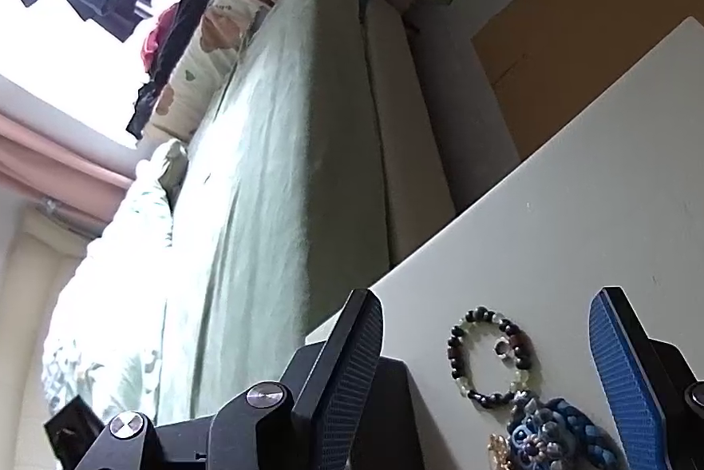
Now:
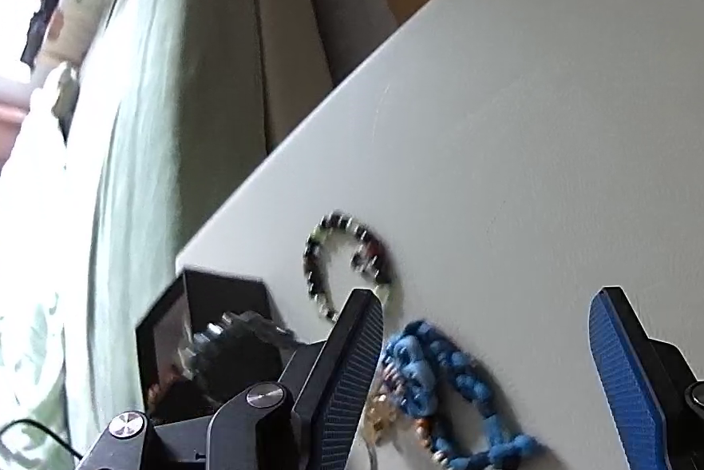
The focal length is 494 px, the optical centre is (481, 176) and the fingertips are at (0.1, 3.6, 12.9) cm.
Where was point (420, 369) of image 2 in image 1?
[558, 439]
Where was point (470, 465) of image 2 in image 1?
out of view
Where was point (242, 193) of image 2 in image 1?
[380, 284]
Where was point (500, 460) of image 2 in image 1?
out of view
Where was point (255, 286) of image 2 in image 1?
[395, 366]
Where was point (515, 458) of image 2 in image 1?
out of view
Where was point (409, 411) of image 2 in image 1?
out of view
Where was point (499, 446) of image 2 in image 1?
out of view
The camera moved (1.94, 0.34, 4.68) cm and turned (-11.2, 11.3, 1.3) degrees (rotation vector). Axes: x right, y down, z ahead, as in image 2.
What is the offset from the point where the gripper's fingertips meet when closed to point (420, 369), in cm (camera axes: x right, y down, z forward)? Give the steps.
Match in image 1: (558, 439)
Lens distortion: too large to triangulate
Estimated depth ≈ 18.9 cm
Right of the camera ≈ -2.5 cm
Down from the camera ≈ 7.8 cm
From the fingertips = (right, down, depth) - fingertips = (-2.5, 7.8, 18.9) - (0.1, 3.6, 12.9) = (-2.6, 4.2, 6.0) cm
Between the fingers? no
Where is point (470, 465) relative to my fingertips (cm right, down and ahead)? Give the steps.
Match in image 1: out of view, so can't triangulate
Estimated depth ≈ 16.8 cm
Right of the camera ≈ -0.4 cm
Down from the camera ≈ 11.2 cm
From the fingertips = (right, down, depth) - fingertips = (-0.4, 11.2, 16.8) - (0.1, 3.6, 12.9) = (-0.5, 7.6, 3.9) cm
Between the fingers? no
